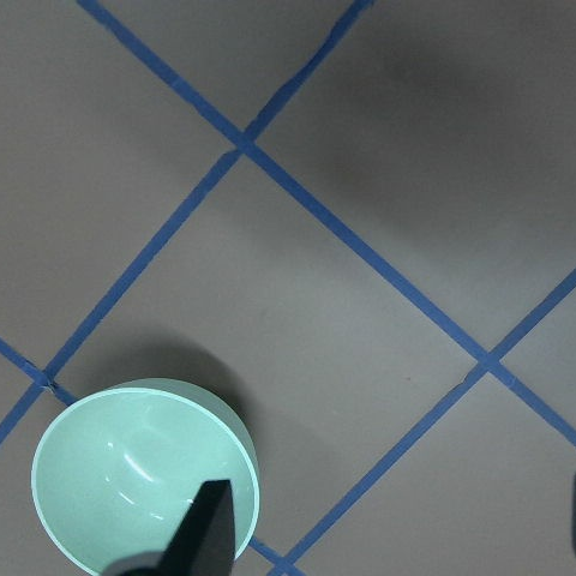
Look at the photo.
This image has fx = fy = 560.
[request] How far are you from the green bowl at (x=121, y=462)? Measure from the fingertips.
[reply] 316 mm
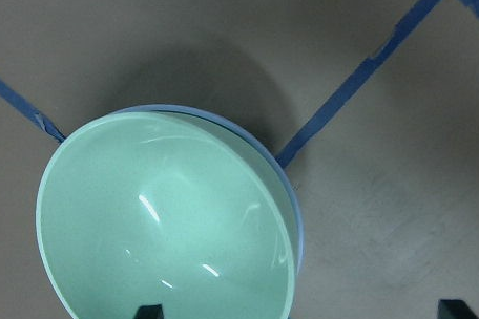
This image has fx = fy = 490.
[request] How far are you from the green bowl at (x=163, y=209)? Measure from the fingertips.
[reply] 187 mm
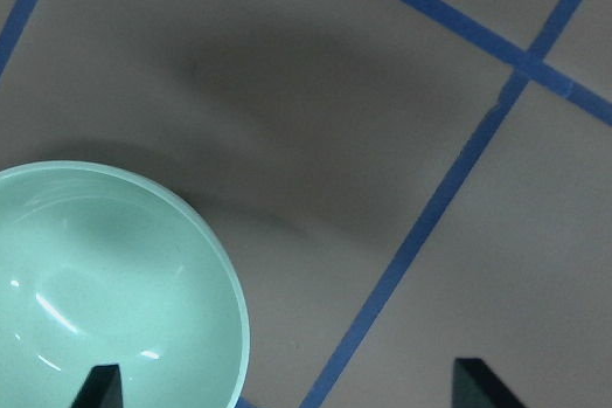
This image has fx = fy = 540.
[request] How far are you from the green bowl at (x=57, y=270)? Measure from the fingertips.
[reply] 160 mm
